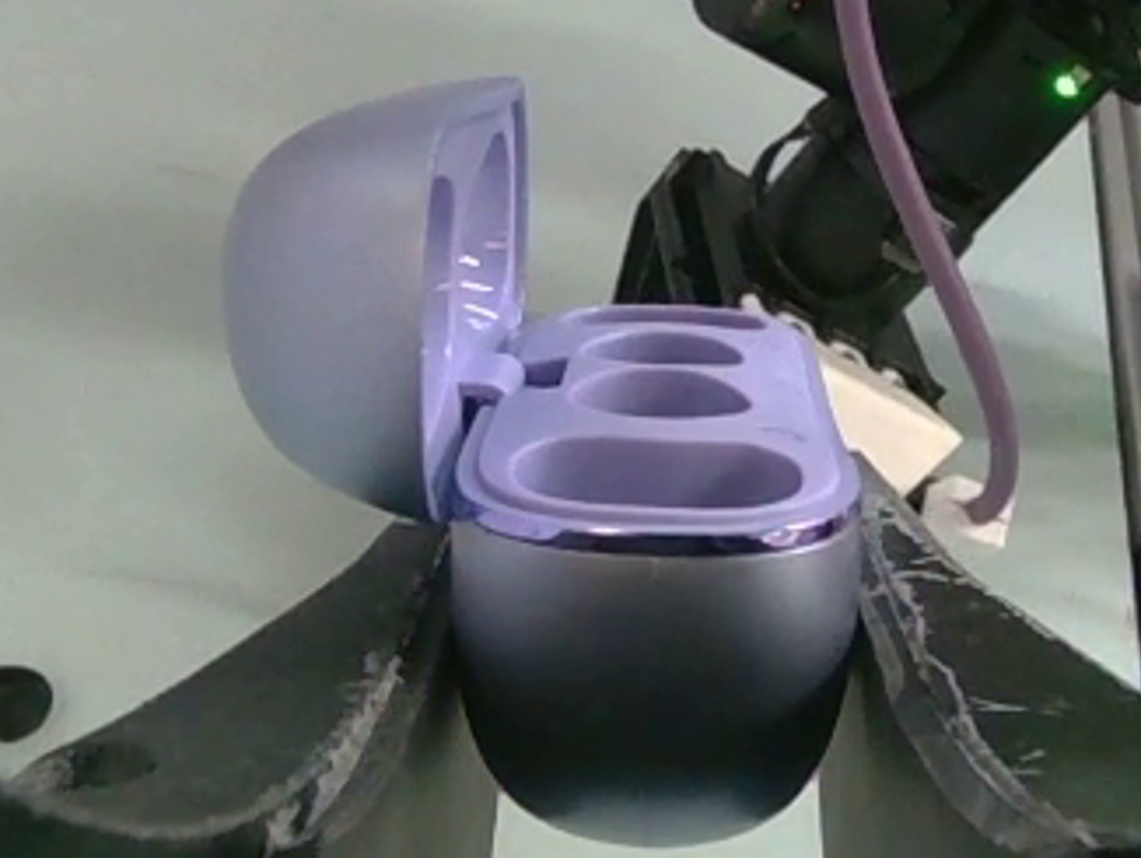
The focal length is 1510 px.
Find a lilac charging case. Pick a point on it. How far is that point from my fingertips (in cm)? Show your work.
Where the fingertips would meet: at (670, 492), depth: about 14.9 cm
Lilac charging case: at (617, 453), depth: about 10.2 cm
Ahead = object depth - fingertip depth = 10.2 - 14.9 = -4.7 cm
Right of the fingertips: about -0.3 cm
Down from the fingertips: about -0.9 cm
Total distance = sqrt(ahead^2 + right^2 + down^2) = sqrt((-4.7)^2 + (-0.3)^2 + (-0.9)^2) = 4.8 cm
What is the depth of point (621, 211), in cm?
64.8
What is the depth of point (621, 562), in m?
0.092
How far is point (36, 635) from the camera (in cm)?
44.0
